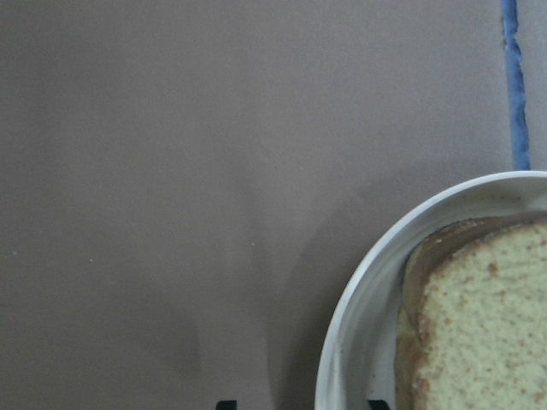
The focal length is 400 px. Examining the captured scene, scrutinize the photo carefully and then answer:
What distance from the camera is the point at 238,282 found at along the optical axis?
0.182 metres

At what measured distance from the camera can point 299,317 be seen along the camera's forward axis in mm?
185

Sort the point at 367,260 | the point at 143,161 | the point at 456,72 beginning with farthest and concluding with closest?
the point at 456,72 > the point at 143,161 > the point at 367,260

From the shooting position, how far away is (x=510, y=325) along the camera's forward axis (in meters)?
0.136

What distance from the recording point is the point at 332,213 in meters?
0.190

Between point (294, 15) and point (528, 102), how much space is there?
131 mm

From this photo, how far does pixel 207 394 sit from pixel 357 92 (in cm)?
15.8

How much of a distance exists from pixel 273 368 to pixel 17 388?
0.109 metres

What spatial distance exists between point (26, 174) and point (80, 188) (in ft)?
0.076

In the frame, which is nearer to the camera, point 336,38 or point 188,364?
point 188,364

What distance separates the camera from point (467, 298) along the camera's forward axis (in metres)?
0.137

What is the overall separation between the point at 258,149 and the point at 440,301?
0.102 metres

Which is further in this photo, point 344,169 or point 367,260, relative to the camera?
point 344,169

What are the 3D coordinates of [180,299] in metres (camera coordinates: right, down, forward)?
(-0.042, 0.041, 0.178)

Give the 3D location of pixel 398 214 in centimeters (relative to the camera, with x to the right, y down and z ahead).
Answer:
(6.1, 0.4, 19.5)

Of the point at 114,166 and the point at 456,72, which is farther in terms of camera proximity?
the point at 456,72

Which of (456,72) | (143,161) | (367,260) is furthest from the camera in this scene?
(456,72)

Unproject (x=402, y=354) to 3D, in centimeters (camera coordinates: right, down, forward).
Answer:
(5.2, 6.0, 16.2)

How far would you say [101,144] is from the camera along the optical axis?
0.584 ft

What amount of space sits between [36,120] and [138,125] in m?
0.044

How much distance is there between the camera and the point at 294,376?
18.3 cm

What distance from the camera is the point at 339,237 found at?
0.623ft

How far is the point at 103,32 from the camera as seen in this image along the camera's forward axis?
182 millimetres
